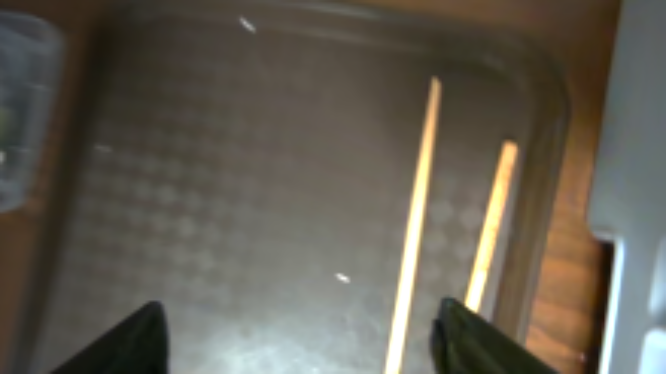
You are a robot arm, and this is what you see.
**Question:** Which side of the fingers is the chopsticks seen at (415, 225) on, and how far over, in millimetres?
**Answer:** 69 mm right

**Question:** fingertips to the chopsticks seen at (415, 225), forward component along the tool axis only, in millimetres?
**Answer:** about 140 mm

